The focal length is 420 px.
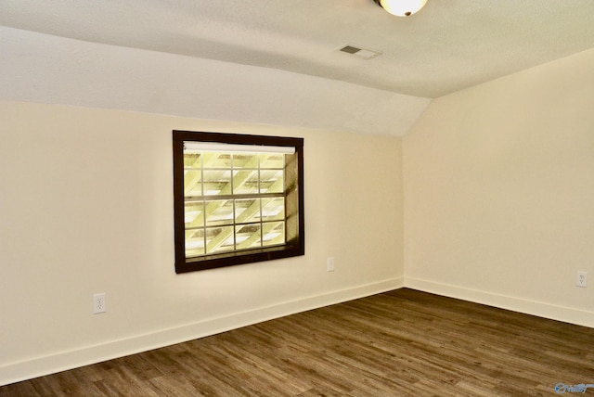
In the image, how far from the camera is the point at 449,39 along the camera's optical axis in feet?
8.96

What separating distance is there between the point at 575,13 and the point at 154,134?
284cm

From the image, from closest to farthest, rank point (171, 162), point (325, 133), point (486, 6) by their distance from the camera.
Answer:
point (486, 6)
point (171, 162)
point (325, 133)

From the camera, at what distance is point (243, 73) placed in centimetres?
315

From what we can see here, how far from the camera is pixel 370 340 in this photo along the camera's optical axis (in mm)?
3148

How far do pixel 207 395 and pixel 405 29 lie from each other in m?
2.45

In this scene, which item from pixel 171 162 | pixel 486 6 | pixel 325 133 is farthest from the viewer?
pixel 325 133

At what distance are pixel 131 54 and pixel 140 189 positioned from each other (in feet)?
3.10

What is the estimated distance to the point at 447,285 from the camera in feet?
14.4

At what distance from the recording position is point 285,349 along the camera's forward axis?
301 cm

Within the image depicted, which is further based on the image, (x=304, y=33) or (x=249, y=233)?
(x=249, y=233)

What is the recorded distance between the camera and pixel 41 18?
216 cm

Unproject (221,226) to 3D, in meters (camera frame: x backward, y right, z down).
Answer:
(-3.66, -0.66, 0.25)

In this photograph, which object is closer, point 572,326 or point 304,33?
point 304,33

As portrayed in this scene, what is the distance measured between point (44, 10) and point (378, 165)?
3.35 meters

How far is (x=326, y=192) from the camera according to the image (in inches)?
163

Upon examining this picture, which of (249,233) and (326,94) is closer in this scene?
(326,94)

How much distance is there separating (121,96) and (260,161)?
1.66 meters

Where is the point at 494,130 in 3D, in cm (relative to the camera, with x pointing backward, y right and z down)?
(-394, 186, -64)

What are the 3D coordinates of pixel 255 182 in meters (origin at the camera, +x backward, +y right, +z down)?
(-4.34, -0.43, -0.17)

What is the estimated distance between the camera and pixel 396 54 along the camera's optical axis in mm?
2990

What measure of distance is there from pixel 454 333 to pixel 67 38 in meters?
3.36

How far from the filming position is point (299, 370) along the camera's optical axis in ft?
8.71
